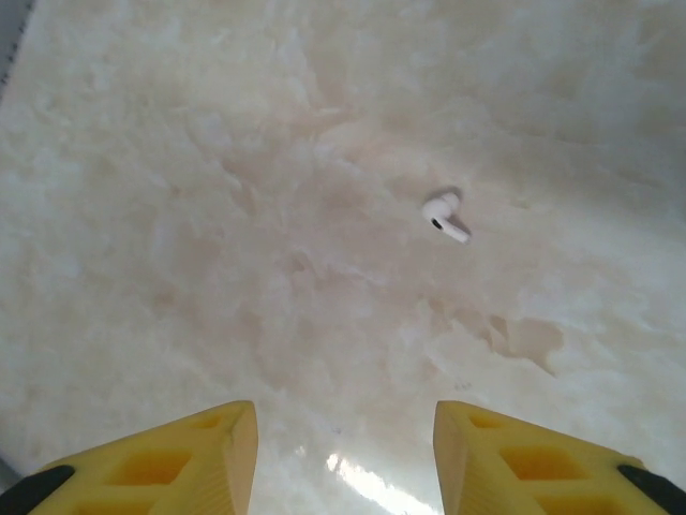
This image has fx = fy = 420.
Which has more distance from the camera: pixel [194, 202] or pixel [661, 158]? Pixel [194, 202].
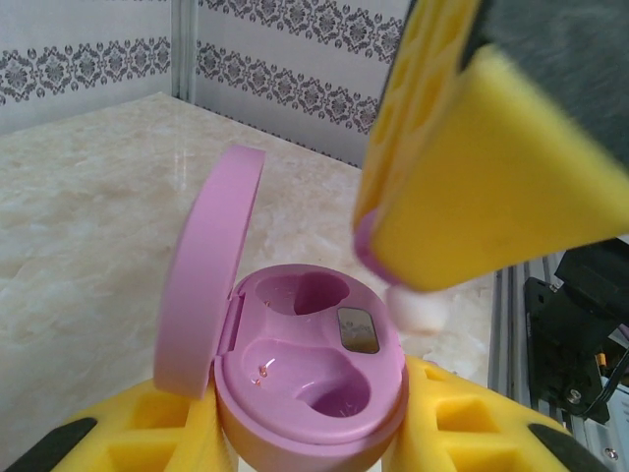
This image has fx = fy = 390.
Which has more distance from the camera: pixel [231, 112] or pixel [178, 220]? Pixel [231, 112].
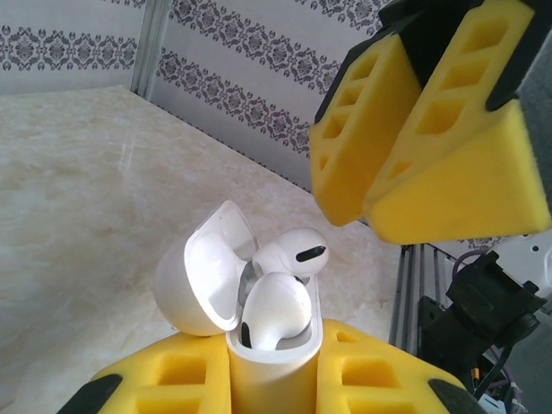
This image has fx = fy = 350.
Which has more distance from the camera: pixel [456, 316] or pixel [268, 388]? Pixel [456, 316].
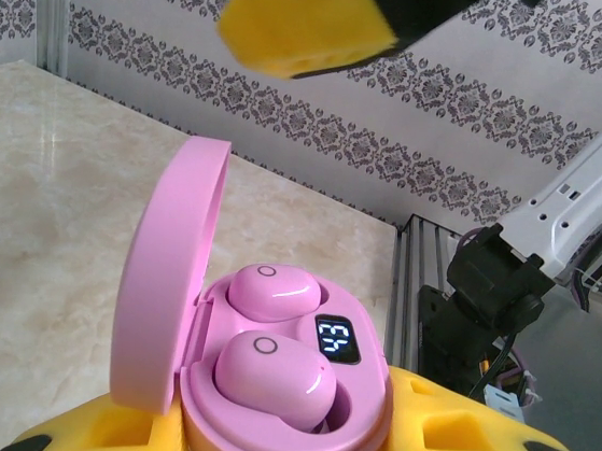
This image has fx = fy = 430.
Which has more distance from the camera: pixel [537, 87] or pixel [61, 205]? Pixel [537, 87].
